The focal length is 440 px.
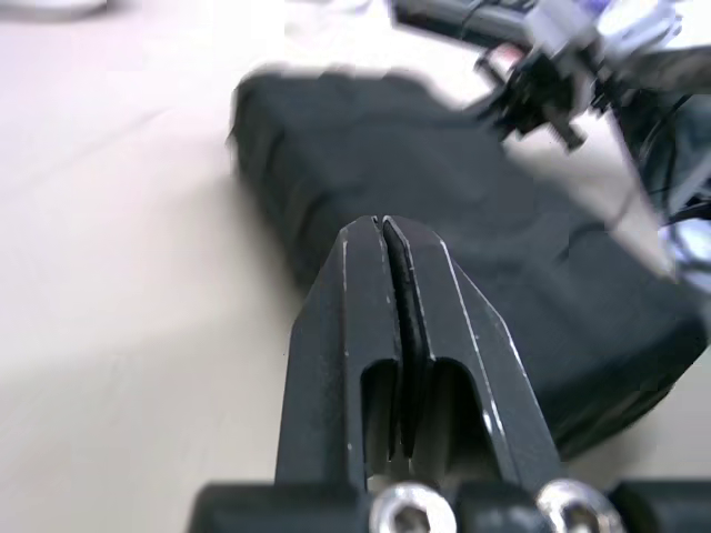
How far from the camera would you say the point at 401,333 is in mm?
65

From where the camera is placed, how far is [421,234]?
0.252ft

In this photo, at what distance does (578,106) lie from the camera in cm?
32.2

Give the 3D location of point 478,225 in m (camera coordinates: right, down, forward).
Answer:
(0.054, -0.017, 0.189)

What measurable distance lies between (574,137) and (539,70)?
0.060 m

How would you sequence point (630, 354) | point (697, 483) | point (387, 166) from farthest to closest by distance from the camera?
point (387, 166) → point (630, 354) → point (697, 483)

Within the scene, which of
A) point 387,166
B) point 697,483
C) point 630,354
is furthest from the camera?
point 387,166

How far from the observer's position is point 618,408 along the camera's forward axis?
0.154 metres

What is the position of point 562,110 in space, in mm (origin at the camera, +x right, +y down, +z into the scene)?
(158, -118, 327)

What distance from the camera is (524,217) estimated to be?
201 millimetres

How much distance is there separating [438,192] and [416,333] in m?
0.149

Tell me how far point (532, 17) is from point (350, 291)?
0.343 meters

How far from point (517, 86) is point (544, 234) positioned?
0.182 metres

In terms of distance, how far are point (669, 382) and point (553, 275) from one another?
0.193ft

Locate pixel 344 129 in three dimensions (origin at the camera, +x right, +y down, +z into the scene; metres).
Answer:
(-0.005, -0.070, 0.223)

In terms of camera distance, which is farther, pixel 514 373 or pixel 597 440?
pixel 597 440

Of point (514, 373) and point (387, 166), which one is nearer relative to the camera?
point (514, 373)

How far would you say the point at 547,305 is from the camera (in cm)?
15.8

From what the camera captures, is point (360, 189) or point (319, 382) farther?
point (360, 189)

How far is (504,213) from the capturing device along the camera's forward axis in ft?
0.658

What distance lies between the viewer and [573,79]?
311 mm

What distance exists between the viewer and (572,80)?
0.312 metres

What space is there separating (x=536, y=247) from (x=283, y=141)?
12.7 centimetres
